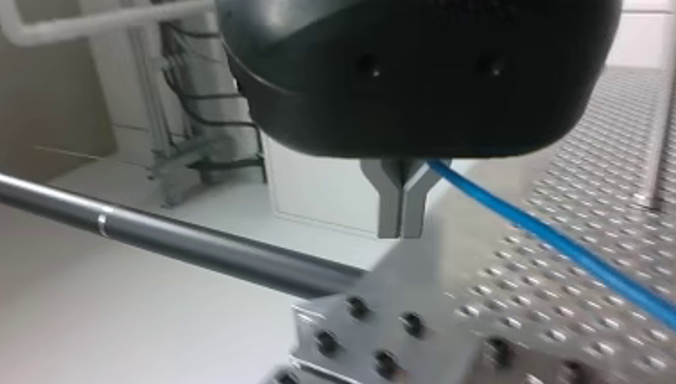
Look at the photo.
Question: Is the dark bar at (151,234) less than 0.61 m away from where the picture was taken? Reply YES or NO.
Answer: YES

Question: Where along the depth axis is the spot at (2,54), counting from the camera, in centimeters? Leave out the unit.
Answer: 213.0

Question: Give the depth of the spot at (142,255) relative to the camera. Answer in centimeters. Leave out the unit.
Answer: 170.8

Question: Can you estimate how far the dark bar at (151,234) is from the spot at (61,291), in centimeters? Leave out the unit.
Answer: 131.2

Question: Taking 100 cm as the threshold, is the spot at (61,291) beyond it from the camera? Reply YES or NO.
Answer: YES

